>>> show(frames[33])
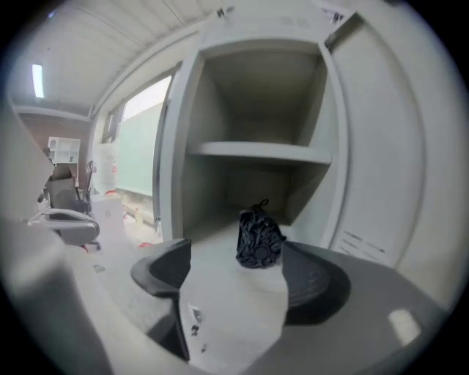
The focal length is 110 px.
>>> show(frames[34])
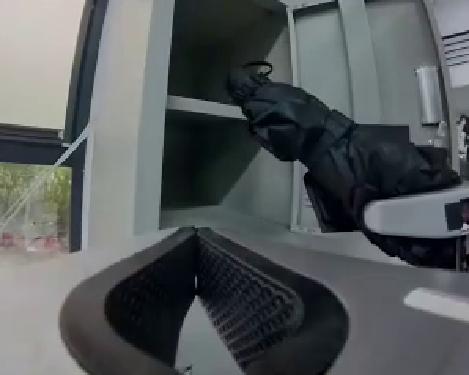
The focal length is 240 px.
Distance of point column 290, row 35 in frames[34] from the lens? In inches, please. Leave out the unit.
15.2
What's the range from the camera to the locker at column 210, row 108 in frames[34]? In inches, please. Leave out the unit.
14.2
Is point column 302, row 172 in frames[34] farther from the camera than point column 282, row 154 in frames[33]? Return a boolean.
true
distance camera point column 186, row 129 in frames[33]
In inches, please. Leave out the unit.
6.9
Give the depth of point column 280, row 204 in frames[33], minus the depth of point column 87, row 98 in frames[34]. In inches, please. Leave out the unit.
-8.7
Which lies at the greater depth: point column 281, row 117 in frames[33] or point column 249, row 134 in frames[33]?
point column 249, row 134 in frames[33]
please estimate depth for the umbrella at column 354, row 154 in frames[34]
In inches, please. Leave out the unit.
7.7
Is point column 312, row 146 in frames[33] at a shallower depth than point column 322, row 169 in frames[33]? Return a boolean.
false
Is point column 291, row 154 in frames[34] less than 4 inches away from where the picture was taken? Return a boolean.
false
